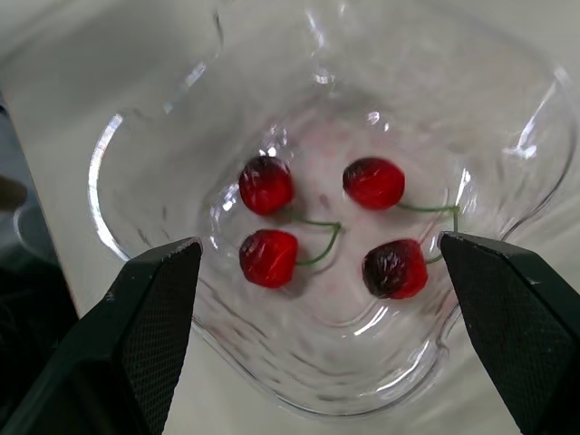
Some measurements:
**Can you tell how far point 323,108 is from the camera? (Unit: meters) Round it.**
That's 0.22 meters.

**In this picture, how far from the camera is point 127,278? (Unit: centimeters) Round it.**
It's 7 centimeters away.

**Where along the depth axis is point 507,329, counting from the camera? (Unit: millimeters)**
Around 71 millimeters.

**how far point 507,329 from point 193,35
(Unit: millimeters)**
Roughly 256 millimeters in a straight line.

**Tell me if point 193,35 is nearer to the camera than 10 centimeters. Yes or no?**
No.

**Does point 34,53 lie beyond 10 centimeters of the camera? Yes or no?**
Yes.

